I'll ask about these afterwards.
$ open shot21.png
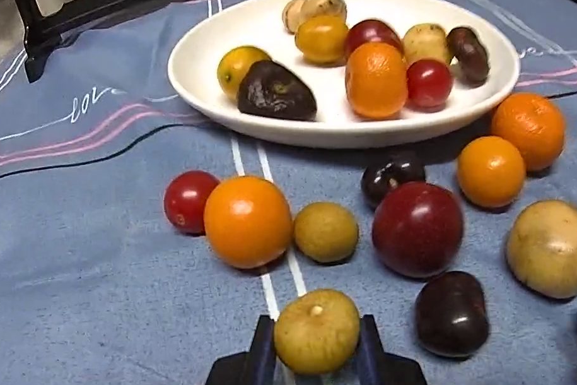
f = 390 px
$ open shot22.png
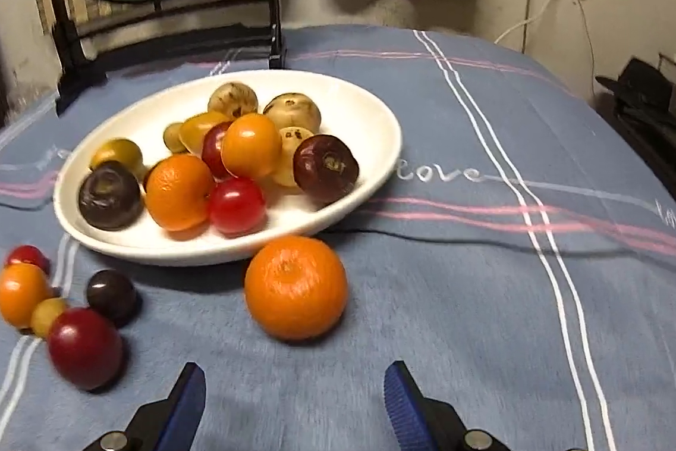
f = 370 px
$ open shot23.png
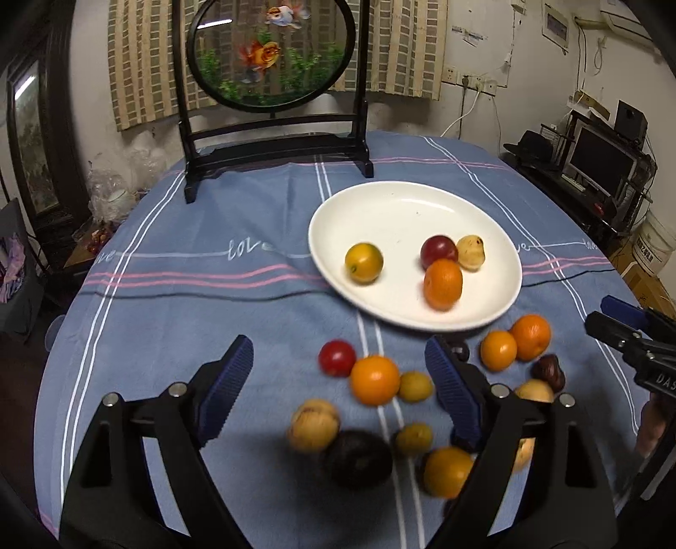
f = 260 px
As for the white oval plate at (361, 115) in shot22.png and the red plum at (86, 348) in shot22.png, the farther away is the white oval plate.
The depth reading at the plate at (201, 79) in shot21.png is 10 inches.
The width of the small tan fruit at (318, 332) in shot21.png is 1 inch.
